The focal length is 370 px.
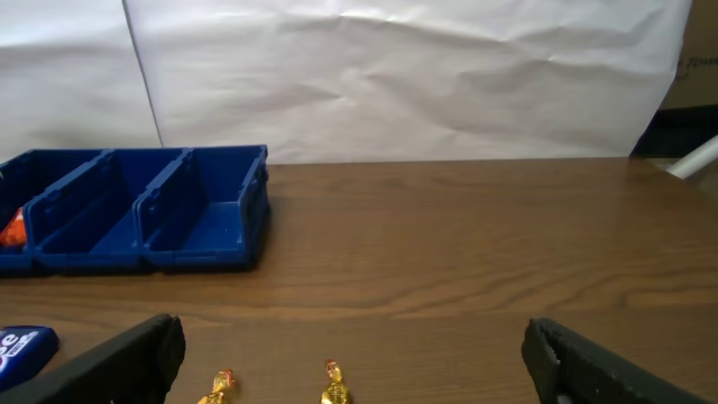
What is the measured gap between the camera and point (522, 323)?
0.317 m

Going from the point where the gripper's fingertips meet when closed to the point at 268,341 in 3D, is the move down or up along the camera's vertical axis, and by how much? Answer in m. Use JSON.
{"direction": "down", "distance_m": 0.081}

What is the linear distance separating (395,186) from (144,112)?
1.312 ft

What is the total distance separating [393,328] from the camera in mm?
314

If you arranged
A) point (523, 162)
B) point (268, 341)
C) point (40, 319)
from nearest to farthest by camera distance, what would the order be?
point (268, 341), point (40, 319), point (523, 162)

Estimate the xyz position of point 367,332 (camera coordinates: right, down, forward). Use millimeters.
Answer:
(9, 107, 309)

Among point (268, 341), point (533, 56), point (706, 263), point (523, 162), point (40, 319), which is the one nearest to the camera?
point (268, 341)

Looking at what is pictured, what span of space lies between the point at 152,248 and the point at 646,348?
0.439 meters

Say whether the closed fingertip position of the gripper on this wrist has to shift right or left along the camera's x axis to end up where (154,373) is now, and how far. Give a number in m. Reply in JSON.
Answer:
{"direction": "left", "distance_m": 0.047}

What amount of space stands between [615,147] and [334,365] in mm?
622

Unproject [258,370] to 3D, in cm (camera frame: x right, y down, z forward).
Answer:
(-7.5, 12.5, 27.8)

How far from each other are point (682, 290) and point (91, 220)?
62.0cm

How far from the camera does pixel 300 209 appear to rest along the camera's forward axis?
0.491 m

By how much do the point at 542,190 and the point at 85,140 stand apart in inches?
27.81

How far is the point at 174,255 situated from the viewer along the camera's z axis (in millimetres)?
352

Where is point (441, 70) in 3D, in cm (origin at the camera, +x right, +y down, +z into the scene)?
(12.7, -20.3, 55.0)

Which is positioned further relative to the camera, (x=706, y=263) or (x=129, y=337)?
(x=706, y=263)

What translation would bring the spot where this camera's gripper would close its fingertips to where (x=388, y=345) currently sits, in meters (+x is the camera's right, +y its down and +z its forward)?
(0.025, 0.083, 0.199)

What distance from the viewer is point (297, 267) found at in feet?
1.264

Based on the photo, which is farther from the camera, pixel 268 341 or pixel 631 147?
pixel 631 147

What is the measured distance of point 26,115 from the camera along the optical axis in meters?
0.555

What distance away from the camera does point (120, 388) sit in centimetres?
7.3

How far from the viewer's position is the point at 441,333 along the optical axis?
0.308 m

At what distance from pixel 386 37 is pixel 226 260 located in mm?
378

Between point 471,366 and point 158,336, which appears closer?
point 158,336

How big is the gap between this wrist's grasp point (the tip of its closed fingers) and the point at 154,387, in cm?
5.1

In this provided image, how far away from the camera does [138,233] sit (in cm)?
34.3
